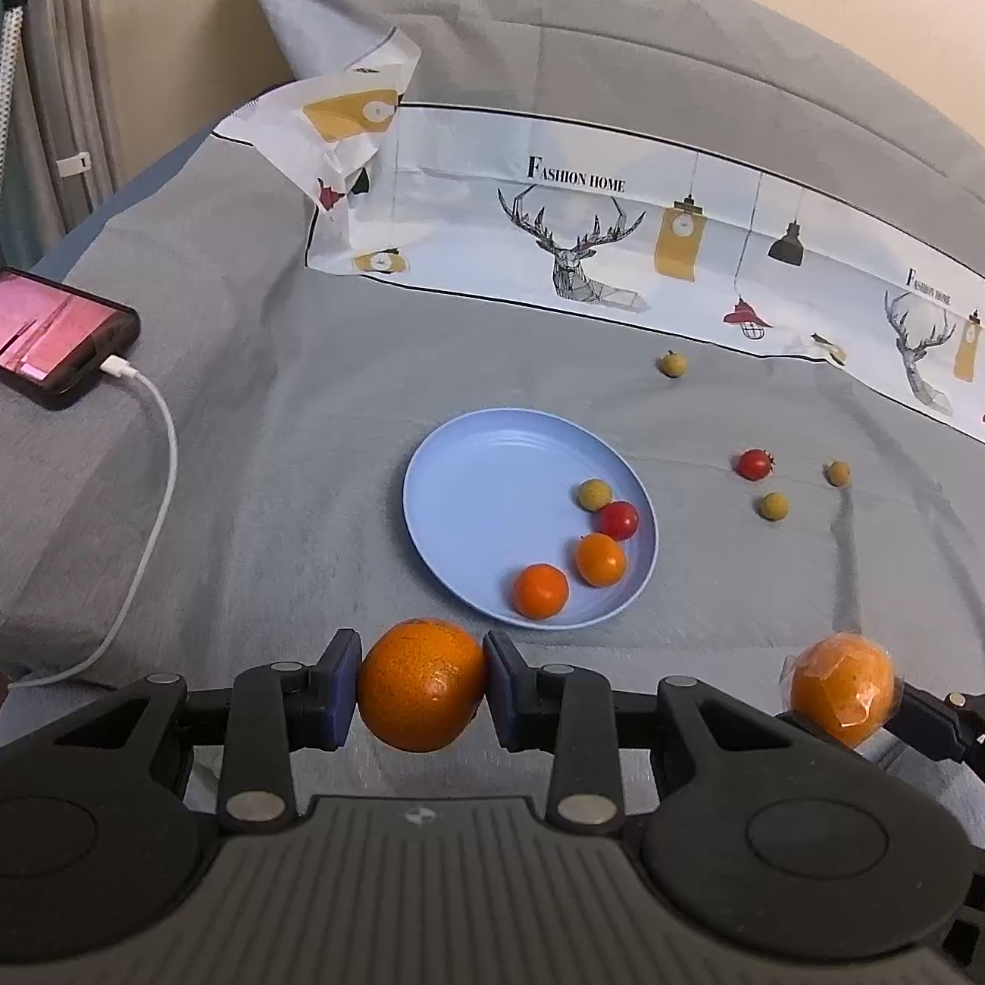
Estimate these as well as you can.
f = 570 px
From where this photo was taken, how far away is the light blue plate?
43.9 centimetres.
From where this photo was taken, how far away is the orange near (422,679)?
12.1 centimetres.
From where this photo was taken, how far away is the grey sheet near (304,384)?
48.6 centimetres.
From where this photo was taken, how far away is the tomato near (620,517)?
40.7 centimetres.
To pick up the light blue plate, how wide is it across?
roughly 19.6 centimetres
